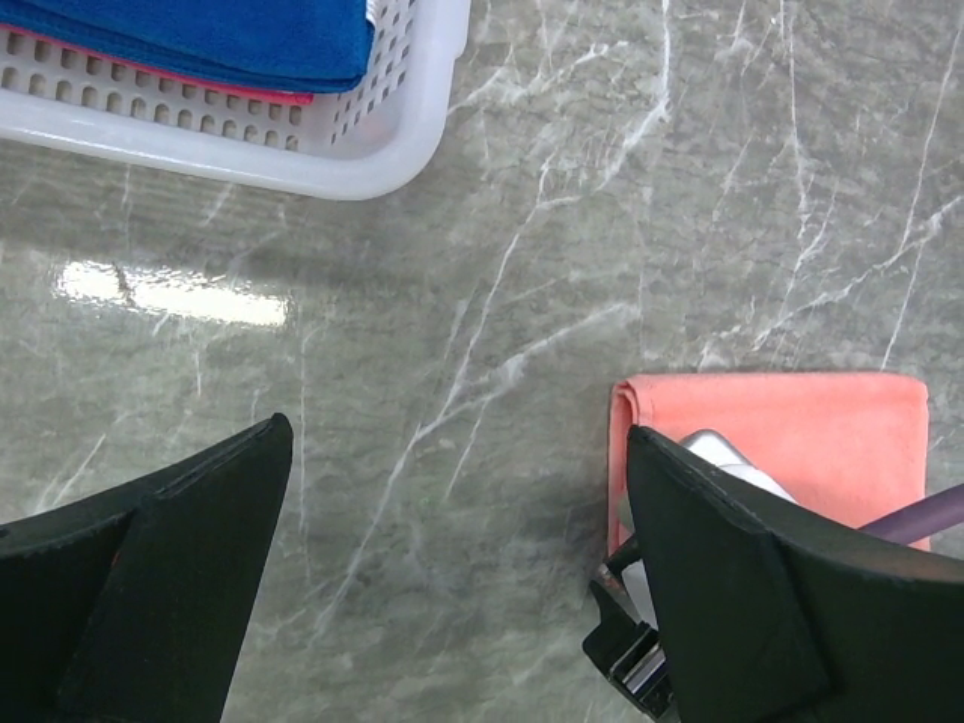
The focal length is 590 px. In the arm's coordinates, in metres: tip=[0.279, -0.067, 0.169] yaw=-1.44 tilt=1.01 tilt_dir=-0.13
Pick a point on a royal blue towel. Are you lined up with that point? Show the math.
Royal blue towel: at (303, 45)
Where the gripper would land, going straight down: (352, 424)
Gap right in the picture ~ -0.035 m
Gap up in the picture ~ 0.151 m
Picture right, in the arm's axes = (cos(yaw), sin(yaw)) = (cos(-1.44), sin(-1.44)) = (0.130, -0.991)
Picture up, in the arm's axes = (-sin(yaw), cos(yaw)) = (0.991, 0.130)
Move = gap right * picture right + gap up * picture up = -0.035 * (0.130, -0.991) + 0.151 * (0.991, 0.130) = (0.145, 0.054) m
New position = tip + move = (0.279, -0.067) + (0.145, 0.054) = (0.424, -0.013) m
Length of the move = sqrt(0.145**2 + 0.054**2) = 0.155 m
Lined up (within 0.02 m)? 0.155 >= 0.02, so no
